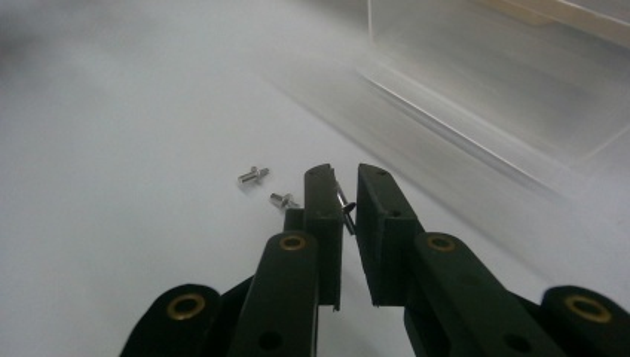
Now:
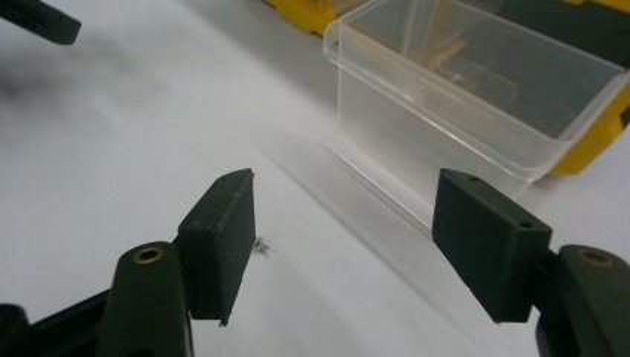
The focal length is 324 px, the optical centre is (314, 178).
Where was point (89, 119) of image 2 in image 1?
[77, 79]
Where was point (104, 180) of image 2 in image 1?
[102, 147]
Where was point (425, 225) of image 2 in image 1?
[497, 157]
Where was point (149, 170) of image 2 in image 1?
[149, 129]
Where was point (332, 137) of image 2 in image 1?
[362, 60]
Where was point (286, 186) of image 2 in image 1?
[311, 128]
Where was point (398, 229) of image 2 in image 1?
[462, 166]
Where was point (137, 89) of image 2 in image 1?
[124, 37]
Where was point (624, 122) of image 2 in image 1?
out of view
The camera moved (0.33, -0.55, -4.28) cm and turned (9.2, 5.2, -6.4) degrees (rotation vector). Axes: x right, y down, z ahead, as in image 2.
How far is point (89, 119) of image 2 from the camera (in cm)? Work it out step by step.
In image 1: (77, 79)
Lens distortion: small
Without the rotation = (77, 79) rotated by (-9.2, -5.2, 6.4) degrees = (51, 101)
Parallax in x = 51 − 89 = -38 px
Pixels from centre = 51 − 314 = -263 px
Depth = (focal length × move right − pixels from centre × move ahead) ÷ parallax = (324 × 0.33 − (-263) × (-4.28)) ÷ (-38) = (106.92 − 1125.64) ÷ (-38) = -1018.72 ÷ (-38) = 26.8 cm
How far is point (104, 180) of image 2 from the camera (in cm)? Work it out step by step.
In image 1: (102, 147)
Lens distortion: small
Without the rotation = (102, 147) rotated by (-9.2, -5.2, 6.4) degrees = (62, 172)
Parallax in x = 62 − 104 = -42 px
Pixels from centre = 62 − 314 = -252 px
Depth = (focal length × move right − pixels from centre × move ahead) ÷ parallax = (324 × 0.33 − (-252) × (-4.28)) ÷ (-42) = (106.92 − 1078.56) ÷ (-42) = -971.64 ÷ (-42) = 23.1 cm
